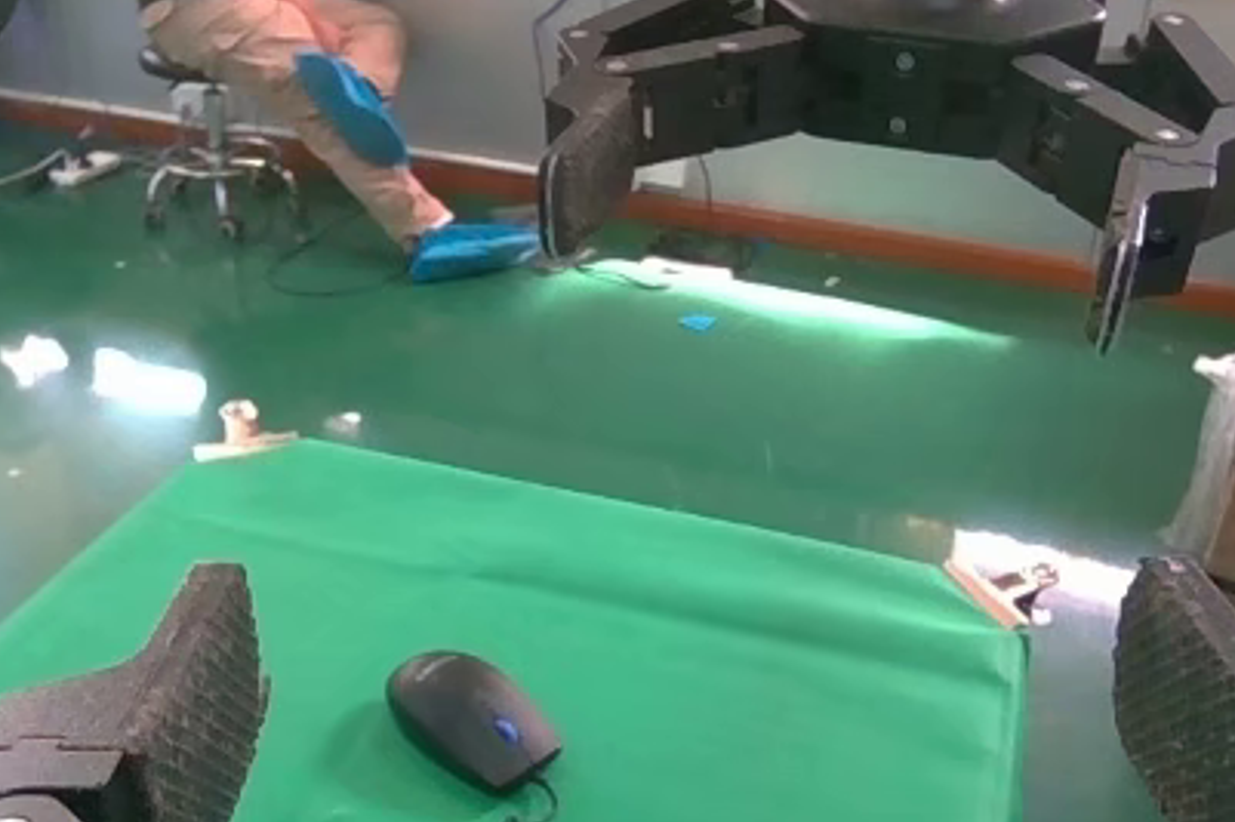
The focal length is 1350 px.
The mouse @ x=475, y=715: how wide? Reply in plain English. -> A grasp on the mouse @ x=475, y=715 requires a jaw opening of about 6.4 cm.
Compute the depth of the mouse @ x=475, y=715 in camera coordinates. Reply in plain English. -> The distance between the lens and the mouse @ x=475, y=715 is 74.1 cm.
